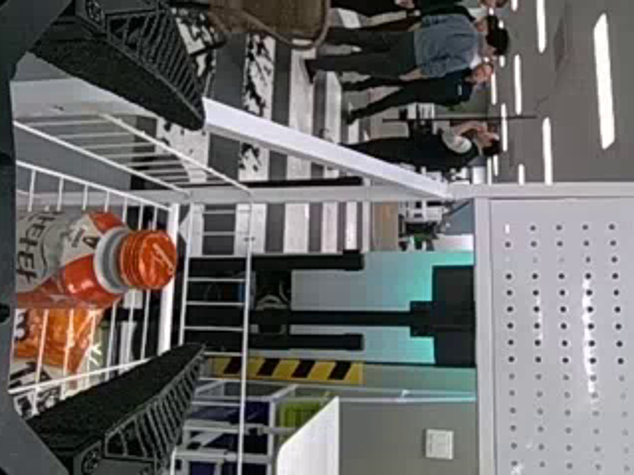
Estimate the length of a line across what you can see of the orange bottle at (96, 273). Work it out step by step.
Actual span ≈ 6.0 cm
Endpoints: (96, 212), (96, 307)
Apparent span = 307 - 212 = 95 px
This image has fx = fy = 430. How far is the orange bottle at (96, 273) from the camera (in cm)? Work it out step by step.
Depth = focal length · actual span / apparent span = 430 · 6.0 / 95 = 27.2 cm
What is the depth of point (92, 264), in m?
0.26
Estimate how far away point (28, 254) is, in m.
0.25
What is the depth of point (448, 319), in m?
1.31
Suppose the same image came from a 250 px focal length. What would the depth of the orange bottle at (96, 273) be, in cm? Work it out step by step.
Depth = focal length · actual span / apparent span = 250 · 6.0 / 95 = 15.8 cm
